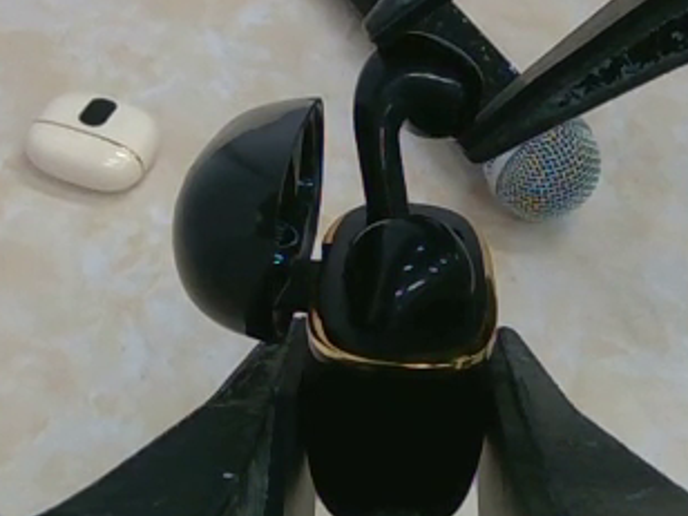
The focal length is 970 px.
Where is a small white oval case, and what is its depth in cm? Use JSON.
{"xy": [90, 144], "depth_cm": 40.8}
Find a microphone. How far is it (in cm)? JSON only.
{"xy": [546, 177], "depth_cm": 41.1}
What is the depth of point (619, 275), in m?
0.429
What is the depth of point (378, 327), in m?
0.106
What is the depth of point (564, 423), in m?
0.101
